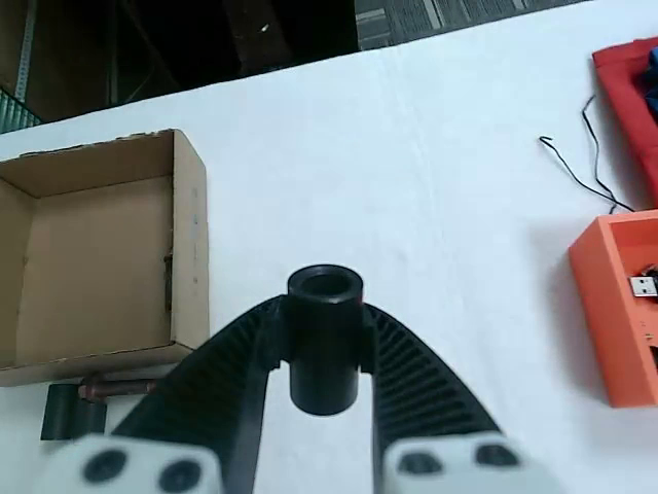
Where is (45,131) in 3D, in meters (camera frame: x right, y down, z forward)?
(-0.257, -0.102, 0.407)

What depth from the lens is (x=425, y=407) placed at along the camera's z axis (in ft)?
0.306

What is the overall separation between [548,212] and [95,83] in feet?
4.654

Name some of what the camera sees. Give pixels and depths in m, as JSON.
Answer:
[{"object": "black sleeve", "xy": [325, 354], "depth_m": 0.129}]

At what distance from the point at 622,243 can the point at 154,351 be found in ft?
0.950

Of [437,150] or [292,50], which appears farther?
[292,50]

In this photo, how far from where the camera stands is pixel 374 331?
0.410 feet

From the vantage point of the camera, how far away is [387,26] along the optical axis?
1267 millimetres

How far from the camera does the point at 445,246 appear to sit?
0.318 m

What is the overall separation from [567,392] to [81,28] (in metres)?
1.575

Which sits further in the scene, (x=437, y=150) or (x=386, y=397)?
(x=437, y=150)

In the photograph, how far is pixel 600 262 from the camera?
0.864ft

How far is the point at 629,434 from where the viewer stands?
0.862ft

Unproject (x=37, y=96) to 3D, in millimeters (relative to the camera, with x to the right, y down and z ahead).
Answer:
(-728, -365, 1120)

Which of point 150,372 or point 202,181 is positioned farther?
point 202,181

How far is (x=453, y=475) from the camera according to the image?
0.073 metres

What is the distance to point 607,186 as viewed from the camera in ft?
1.042

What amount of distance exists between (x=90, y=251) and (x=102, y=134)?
0.357ft
